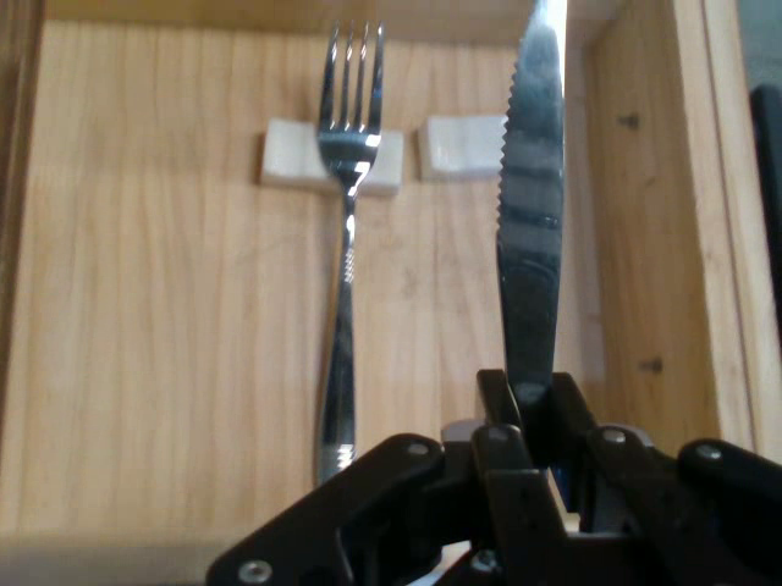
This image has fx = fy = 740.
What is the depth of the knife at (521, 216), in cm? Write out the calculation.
Physical size ≈ 1.4 cm
Edges: (498, 216), (560, 218)
Apparent size = √((560 − 498)² + (218 − 216)²) = 62 px
Depth = focal length × physical size / apparent size = 740 × 1.4 / 62 = 16.7 cm
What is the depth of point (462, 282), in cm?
40.2
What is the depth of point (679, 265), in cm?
35.0
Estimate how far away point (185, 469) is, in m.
0.356
